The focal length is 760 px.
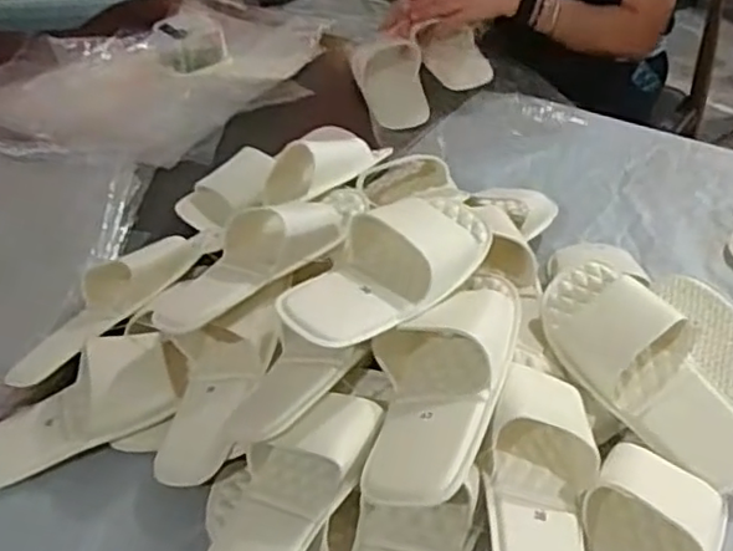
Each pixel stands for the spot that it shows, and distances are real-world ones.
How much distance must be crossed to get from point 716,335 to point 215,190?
2.013 feet

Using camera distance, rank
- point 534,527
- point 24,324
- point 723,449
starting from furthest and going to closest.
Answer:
1. point 24,324
2. point 723,449
3. point 534,527

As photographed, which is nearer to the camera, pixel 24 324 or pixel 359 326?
pixel 359 326

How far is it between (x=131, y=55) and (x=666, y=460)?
3.584 ft

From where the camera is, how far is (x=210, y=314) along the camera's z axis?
69.8 cm

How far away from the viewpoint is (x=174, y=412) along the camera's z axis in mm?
727

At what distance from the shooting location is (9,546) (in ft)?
2.20

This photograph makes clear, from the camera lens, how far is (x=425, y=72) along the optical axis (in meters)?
1.20

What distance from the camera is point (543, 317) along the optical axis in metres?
0.71

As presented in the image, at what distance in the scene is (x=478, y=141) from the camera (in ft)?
3.50

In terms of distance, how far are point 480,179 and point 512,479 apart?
1.688 feet

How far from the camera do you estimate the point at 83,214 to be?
96.0 cm

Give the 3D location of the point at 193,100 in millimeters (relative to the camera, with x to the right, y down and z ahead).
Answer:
(-239, -240, 1067)

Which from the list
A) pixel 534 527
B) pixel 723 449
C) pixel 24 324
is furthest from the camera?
pixel 24 324

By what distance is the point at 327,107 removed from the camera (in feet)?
4.03

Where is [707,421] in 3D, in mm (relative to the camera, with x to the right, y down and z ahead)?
(290, 124, 640)

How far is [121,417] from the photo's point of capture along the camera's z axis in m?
0.71

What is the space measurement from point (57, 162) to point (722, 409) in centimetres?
86.1

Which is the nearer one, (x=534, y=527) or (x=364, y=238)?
(x=534, y=527)

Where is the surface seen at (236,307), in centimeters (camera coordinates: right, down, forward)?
(-12.1, 3.1, 71.0)

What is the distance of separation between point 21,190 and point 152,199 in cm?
16.4

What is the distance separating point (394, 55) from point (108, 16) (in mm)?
572

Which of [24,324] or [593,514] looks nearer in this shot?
[593,514]
